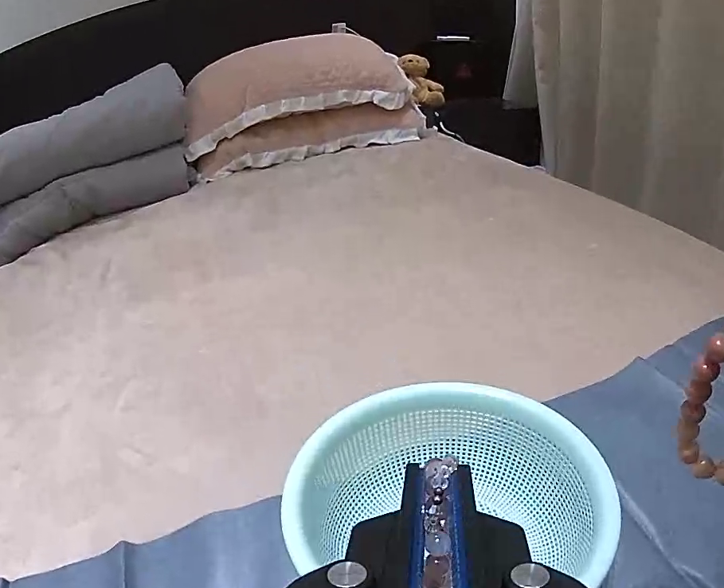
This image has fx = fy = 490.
Prompt: Could you estimate how far the point at x=112, y=233 is from the camera (metres)? No need to be exact. Tell me briefly.
Response: Maybe 1.01 m.

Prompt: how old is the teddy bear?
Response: Can't tell the bear's age from a photo.

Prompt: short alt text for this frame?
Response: Gripper over a basket by a bed

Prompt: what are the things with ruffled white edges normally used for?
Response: resting your head on in bed

Prompt: How long would a straight line from the point at x=338, y=65 to the point at x=655, y=464 be (metres)? No need to be exact. Tell me briefly.
Response: 1.27 m or so.

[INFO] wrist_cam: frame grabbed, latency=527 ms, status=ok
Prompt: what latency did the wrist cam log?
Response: 527 ms

Prompt: distance from the mint basket at pixel x=308, y=475 to the point at x=371, y=60 (metres)? No need to be exact. Answer in a sentence.
Response: That's roughly 1.30 m.

